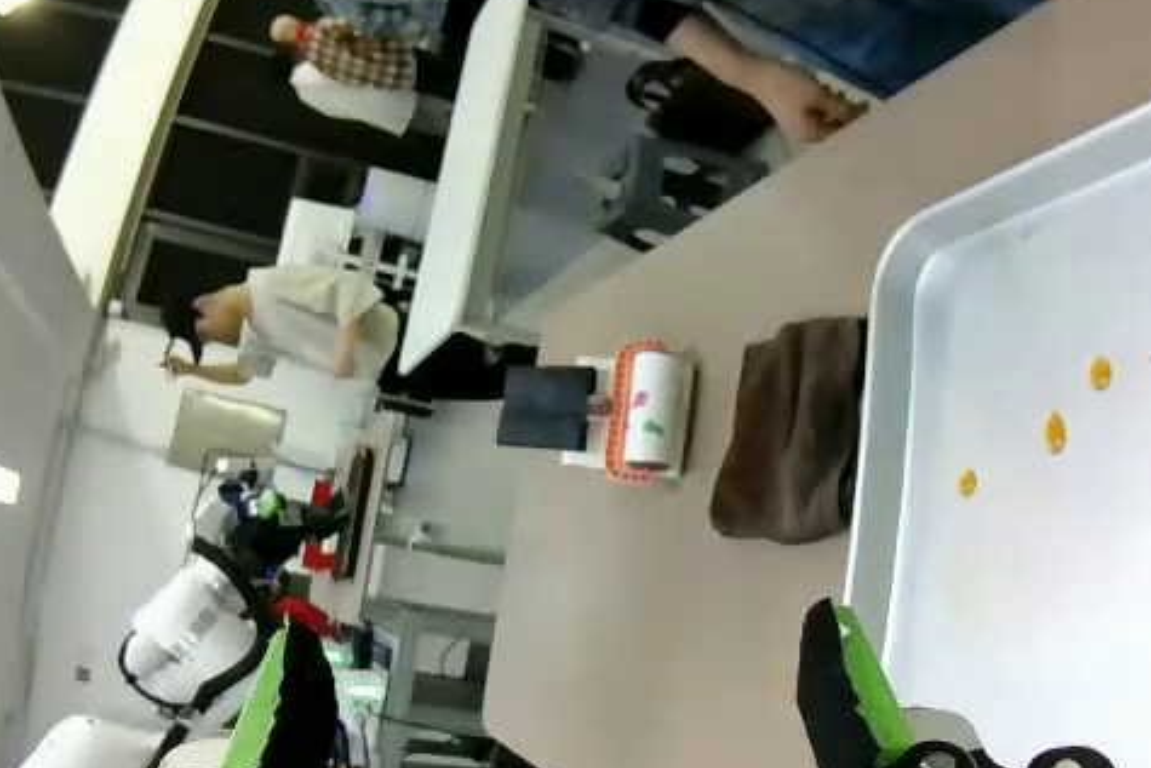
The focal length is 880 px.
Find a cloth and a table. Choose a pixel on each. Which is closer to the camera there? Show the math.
Cloth: at (793, 427), depth ≈ 62.2 cm
Table: at (674, 597), depth ≈ 75.9 cm
Compare the depths: 62.2 < 75.9
Closer: cloth
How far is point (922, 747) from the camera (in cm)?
9.1
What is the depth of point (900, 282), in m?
0.546
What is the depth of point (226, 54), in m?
5.823
